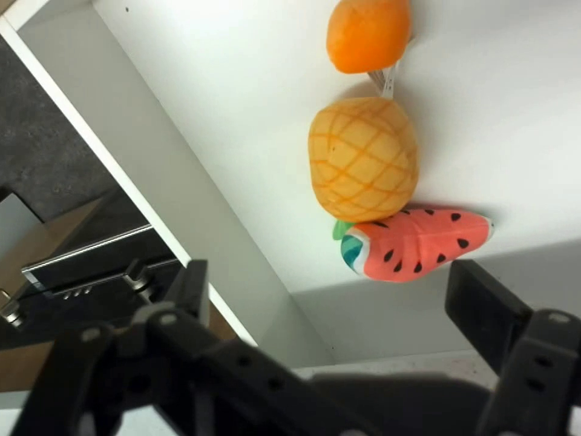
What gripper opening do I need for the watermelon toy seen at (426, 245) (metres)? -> About 0.055 metres.
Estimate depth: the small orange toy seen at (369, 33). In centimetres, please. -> Maybe 26.9 centimetres.
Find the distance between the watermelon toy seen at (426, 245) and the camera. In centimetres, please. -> About 34.8 centimetres from the camera.
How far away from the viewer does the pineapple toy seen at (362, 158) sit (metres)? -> Looks like 0.292 metres.
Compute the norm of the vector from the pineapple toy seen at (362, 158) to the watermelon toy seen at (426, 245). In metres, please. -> Just about 0.106 metres.
